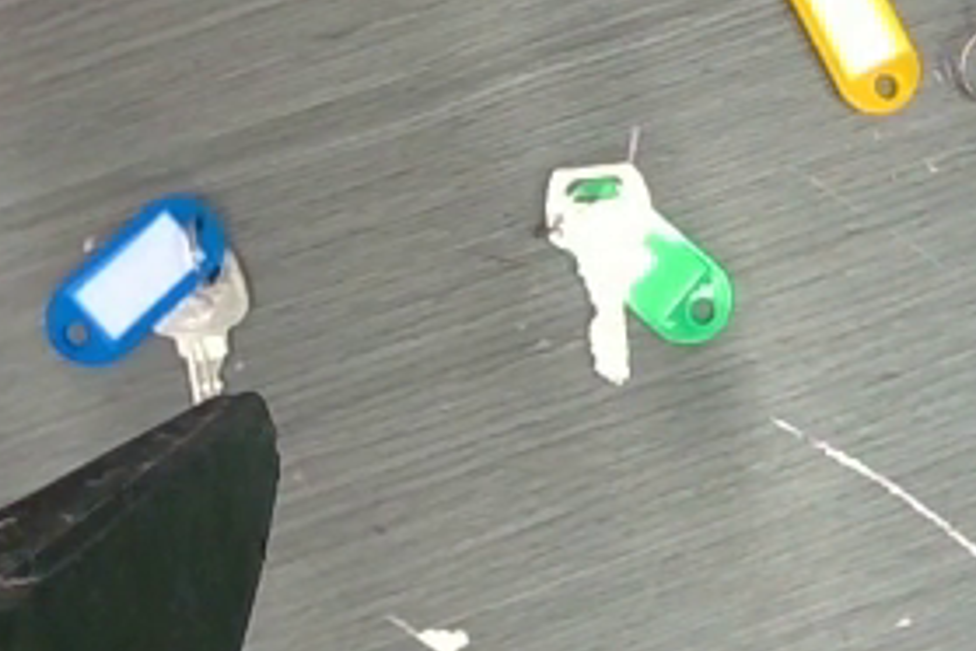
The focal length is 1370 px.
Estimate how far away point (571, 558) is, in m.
0.334
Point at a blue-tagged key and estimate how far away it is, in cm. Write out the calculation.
Pixel: (169, 250)
Edges: (61, 351), (209, 211)
Apparent span = √((209 - 61)² + (351 - 211)²) = 204 px
True span ≈ 4.8 cm
Distance = focal length × true span / apparent span = 1370 × 4.8 / 204 = 32.2 cm
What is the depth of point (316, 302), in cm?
32.8
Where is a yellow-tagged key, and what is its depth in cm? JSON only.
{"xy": [855, 26], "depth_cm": 33.2}
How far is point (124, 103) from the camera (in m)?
0.324
